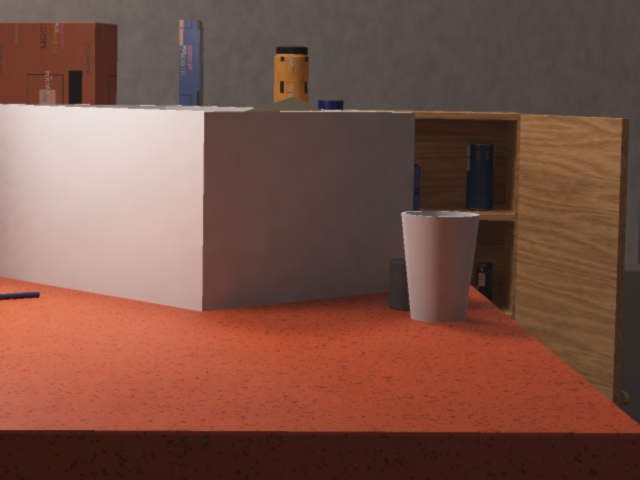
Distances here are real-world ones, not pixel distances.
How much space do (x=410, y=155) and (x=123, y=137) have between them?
279 mm

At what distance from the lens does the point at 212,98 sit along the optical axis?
17.319 ft

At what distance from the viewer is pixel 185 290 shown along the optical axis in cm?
138.3

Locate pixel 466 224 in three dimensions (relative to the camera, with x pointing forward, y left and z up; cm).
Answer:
(131.7, -12.0, 1.3)

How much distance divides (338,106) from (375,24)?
12.962 ft

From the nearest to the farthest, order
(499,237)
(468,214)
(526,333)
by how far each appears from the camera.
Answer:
(526,333), (468,214), (499,237)

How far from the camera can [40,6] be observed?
4816 millimetres

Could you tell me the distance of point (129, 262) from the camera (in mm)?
1439

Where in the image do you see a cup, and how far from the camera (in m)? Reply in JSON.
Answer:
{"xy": [439, 263], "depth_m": 1.317}

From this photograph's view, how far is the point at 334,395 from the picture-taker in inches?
39.36

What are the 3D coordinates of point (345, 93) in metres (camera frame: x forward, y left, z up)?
(5.673, -0.090, 0.518)

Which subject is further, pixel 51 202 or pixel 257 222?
pixel 51 202

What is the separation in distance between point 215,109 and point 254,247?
1.185 feet

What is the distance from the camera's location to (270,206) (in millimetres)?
1413

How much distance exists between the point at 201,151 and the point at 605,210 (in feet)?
4.917

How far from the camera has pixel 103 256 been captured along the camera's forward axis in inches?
57.76

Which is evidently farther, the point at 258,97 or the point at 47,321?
the point at 258,97

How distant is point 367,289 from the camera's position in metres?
1.505
